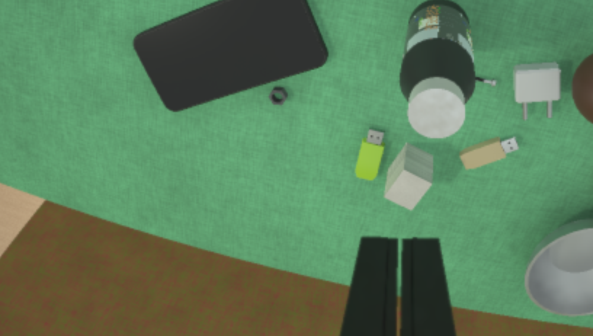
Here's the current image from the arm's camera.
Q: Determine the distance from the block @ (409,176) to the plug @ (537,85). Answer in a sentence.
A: That's roughly 11.7 cm.
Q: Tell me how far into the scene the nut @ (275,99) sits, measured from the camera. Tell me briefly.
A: Roughly 44.0 cm from the viewpoint.
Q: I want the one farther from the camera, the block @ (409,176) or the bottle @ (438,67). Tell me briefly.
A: Farther: the block
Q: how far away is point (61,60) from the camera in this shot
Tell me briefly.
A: About 47.4 cm from the camera.
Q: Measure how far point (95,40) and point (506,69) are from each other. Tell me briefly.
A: Close to 33.9 cm.
